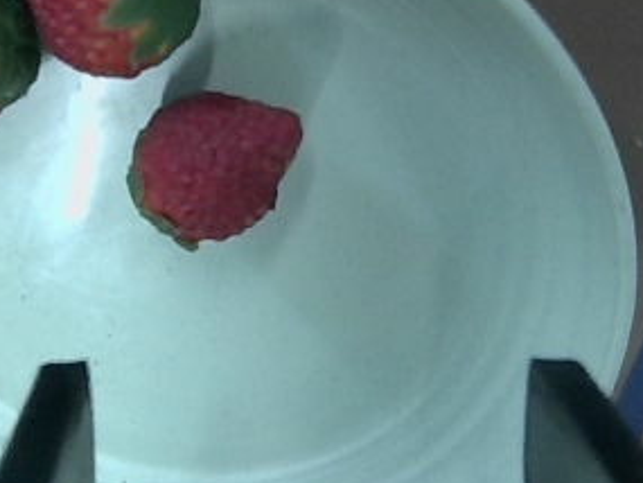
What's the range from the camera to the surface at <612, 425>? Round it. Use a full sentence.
The image puts the surface at <612, 425> at a depth of 5 in.
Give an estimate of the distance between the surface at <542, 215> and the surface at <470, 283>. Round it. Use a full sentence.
The direct distance between the surface at <542, 215> and the surface at <470, 283> works out to 1 in.
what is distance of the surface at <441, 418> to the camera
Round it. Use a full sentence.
By my estimate, the surface at <441, 418> is 10 in from the camera.
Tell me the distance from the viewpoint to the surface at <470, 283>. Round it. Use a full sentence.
The camera sees the surface at <470, 283> at a depth of 9 in.
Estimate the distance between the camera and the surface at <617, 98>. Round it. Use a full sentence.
By my estimate, the surface at <617, 98> is 9 in from the camera.
